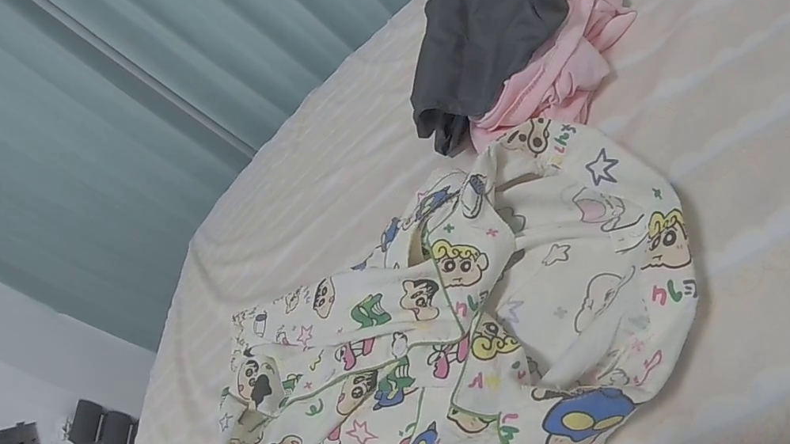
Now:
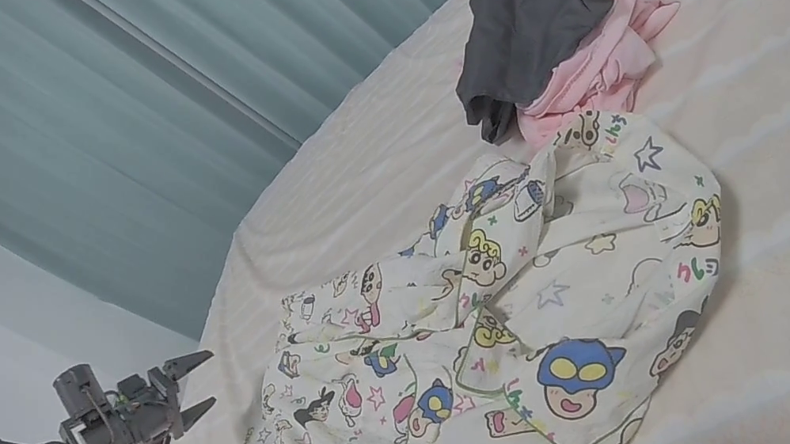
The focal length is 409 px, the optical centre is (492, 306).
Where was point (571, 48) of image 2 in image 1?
[524, 59]
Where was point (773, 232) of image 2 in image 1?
[727, 251]
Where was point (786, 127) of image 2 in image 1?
[741, 143]
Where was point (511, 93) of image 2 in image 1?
[463, 106]
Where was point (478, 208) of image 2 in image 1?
[427, 218]
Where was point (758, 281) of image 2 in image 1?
[711, 302]
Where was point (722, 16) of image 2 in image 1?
[679, 26]
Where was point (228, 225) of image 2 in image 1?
[184, 232]
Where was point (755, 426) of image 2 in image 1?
out of view
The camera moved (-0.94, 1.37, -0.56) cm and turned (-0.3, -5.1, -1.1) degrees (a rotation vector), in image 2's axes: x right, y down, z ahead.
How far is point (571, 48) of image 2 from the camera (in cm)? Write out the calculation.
In image 1: (524, 59)
Lens distortion: too large to triangulate
Estimated depth: about 31.6 cm
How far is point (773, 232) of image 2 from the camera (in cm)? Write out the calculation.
In image 1: (727, 251)
Lens distortion: too large to triangulate
Estimated depth: about 21.1 cm
